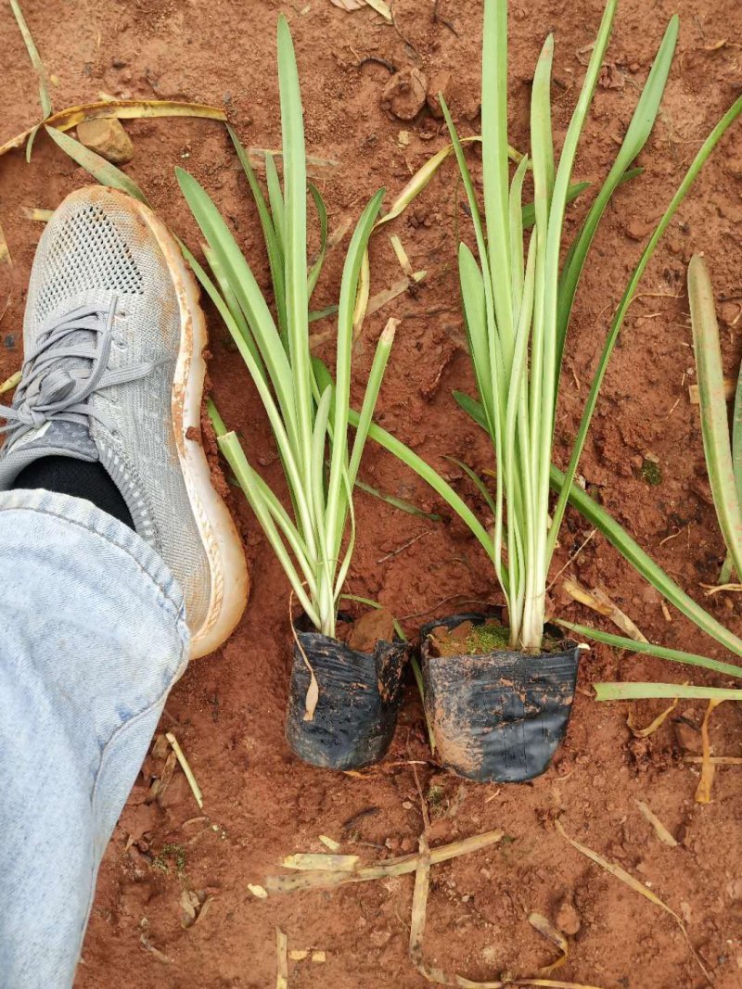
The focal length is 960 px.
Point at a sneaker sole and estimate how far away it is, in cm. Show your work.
Location: (194, 454)
Endpoints: (143, 205), (225, 636)
Size in the image = sqrt((225 - 143)^2 + (636 - 205)^2) = 439 px
Real size: about 26.9 cm
Depth = focal length * real size / size in the image = 960 * 26.9 / 439 = 58.8 cm
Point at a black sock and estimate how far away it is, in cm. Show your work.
Location: (76, 483)
Endpoints: (24, 467), (126, 502)
Size in the image = sqrt((126 - 24)^2 + (502 - 467)^2) = 108 px
Real size: about 6.3 cm
Depth = focal length * real size / size in the image = 960 * 6.3 / 108 = 56.0 cm
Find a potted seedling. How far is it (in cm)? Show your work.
Location: (302, 438)
Endpoints: (279, 23), (344, 765)
Size in the image = sqrt((344 - 279)^2 + (765 - 23)^2) = 745 px
Real size: about 41.9 cm
Depth = focal length * real size / size in the image = 960 * 41.9 / 745 = 54.0 cm
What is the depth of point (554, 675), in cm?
51.6
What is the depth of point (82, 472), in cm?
56.5
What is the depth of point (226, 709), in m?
0.615
